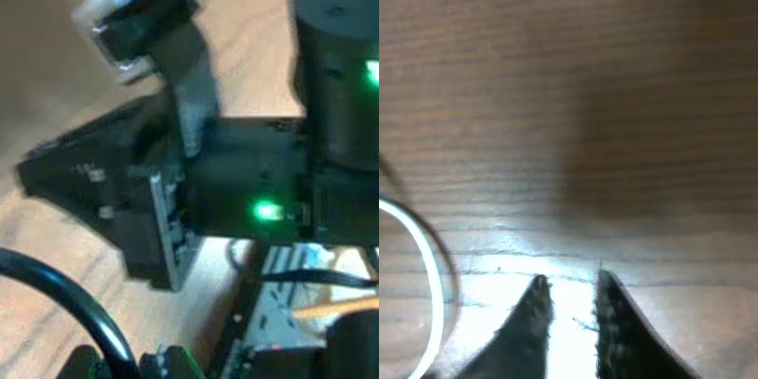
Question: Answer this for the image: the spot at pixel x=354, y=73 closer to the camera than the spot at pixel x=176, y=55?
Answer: Yep

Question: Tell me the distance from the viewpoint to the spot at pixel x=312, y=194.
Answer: 0.239 metres

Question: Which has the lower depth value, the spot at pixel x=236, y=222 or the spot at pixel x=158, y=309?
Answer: The spot at pixel x=236, y=222

